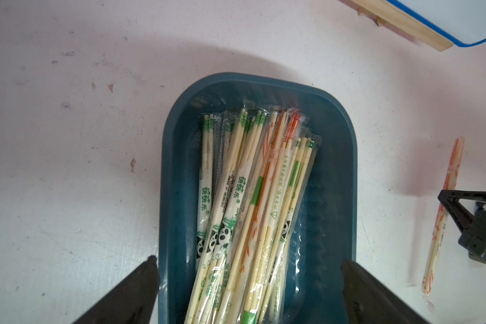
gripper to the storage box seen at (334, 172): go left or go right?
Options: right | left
right
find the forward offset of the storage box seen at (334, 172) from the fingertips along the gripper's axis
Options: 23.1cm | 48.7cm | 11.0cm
11.0cm
